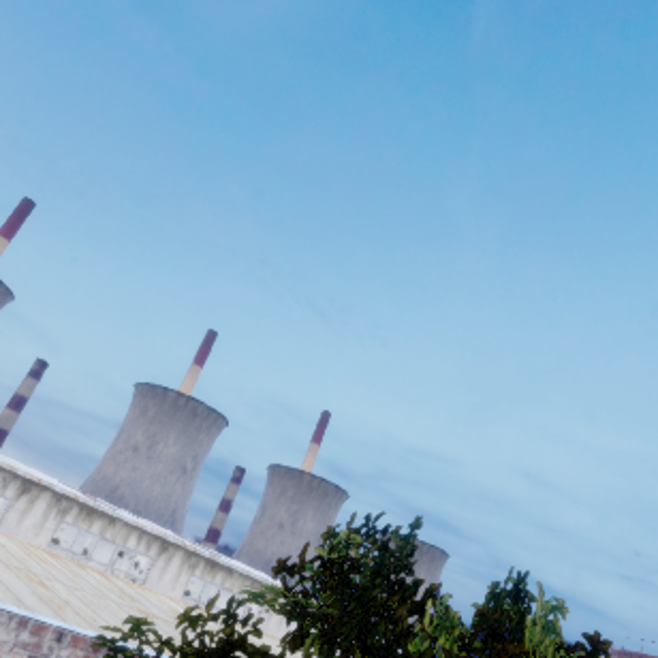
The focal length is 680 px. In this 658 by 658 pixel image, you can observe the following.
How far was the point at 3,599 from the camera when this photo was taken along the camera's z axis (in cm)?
1016

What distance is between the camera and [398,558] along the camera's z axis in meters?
8.34

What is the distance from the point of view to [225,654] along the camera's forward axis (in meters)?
6.93

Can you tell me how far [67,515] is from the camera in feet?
111

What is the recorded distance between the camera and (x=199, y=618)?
8369 millimetres

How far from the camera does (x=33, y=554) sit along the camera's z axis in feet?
48.9

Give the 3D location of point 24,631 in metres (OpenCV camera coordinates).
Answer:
(-3.97, 3.86, 10.12)

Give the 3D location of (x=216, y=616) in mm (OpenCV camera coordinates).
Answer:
(-1190, 3074, 8292)

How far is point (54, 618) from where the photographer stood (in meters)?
10.5

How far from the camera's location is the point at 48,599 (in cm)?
1151

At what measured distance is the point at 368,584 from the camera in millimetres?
8461
